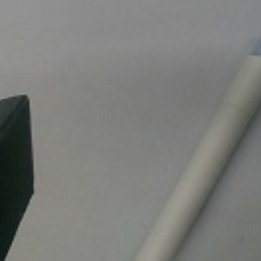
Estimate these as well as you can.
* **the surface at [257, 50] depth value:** 16 cm
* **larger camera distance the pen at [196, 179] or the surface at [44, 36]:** The surface at [44, 36]
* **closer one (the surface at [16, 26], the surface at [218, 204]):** The surface at [218, 204]
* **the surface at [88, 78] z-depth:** 18 cm
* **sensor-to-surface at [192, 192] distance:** 16 cm
